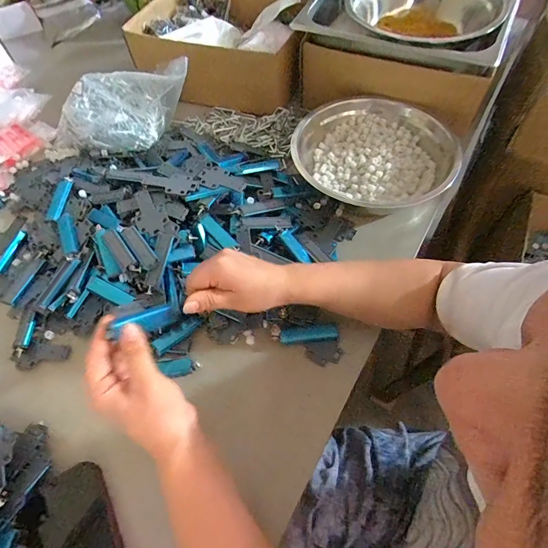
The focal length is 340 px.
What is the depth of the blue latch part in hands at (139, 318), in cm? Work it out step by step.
Opposite edges: (106, 331), (181, 312)
Actual size ≈ 7.7 cm
Size in the image = √((181 - 106)² + (331 - 312)²) = 77 px
Distance from the camera = focal length · actual size / size in the image = 340 · 7.7 / 77 = 34.0 cm
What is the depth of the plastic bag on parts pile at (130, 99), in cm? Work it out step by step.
Opposite edges: (58, 122), (179, 101)
Actual size ≈ 22.6 cm
Size in the image = √((179 - 58)² + (122 - 101)²) = 123 px
Distance from the camera = focal length · actual size / size in the image = 340 · 22.6 / 123 = 62.5 cm
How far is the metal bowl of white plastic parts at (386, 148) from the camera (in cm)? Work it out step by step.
Opposite edges: (290, 156), (462, 156)
Actual size ≈ 28.4 cm
Size in the image = 462 - 290 = 172 px
Distance from the camera = focal length · actual size / size in the image = 340 · 28.4 / 172 = 56.1 cm
